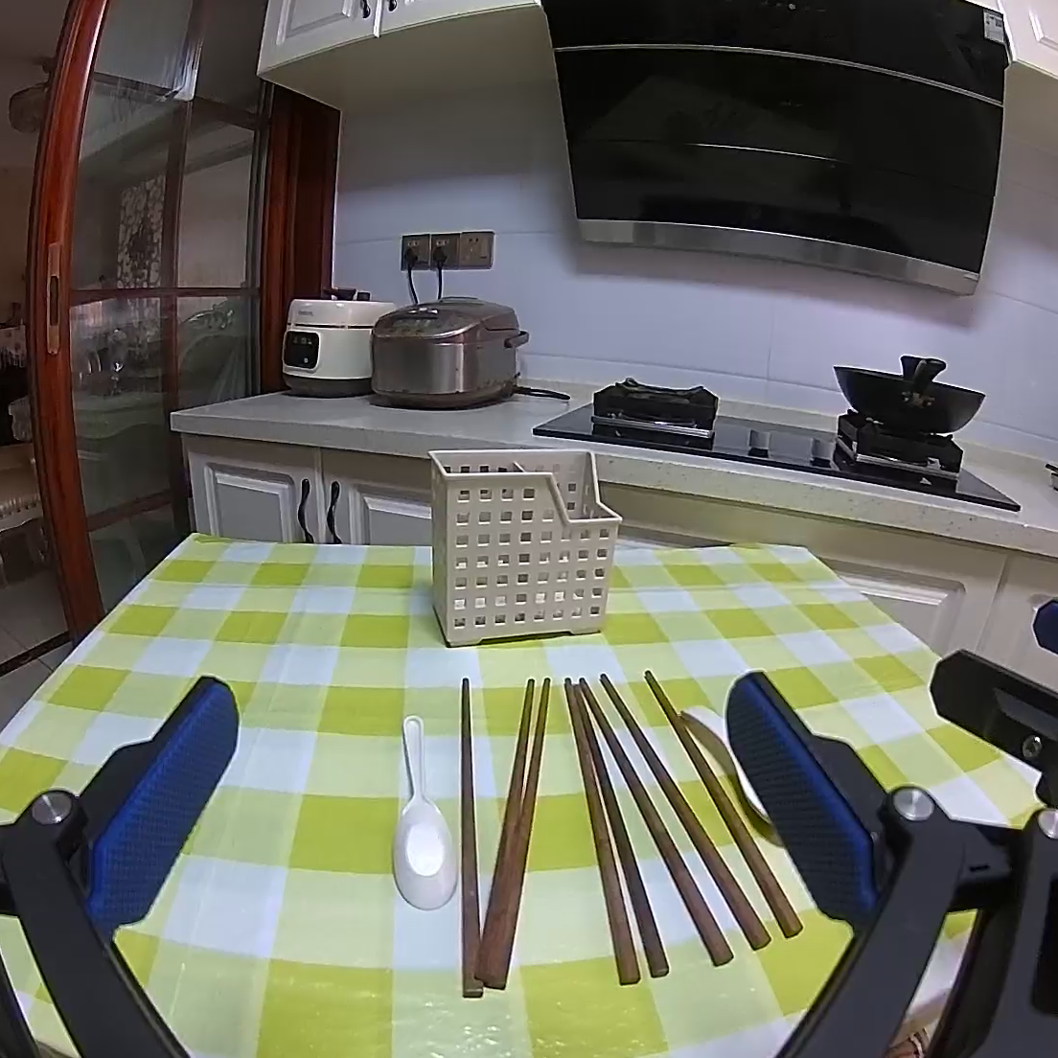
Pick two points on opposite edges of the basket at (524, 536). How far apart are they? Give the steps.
Real size ≈ 16.3 cm
Opposite edges: (525, 449), (529, 635)
Size in the image = sqrt((529 - 525)^2 + (635 - 449)^2) = 186 px
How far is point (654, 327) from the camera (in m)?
1.265
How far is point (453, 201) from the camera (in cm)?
135.8
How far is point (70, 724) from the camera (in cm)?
33.0
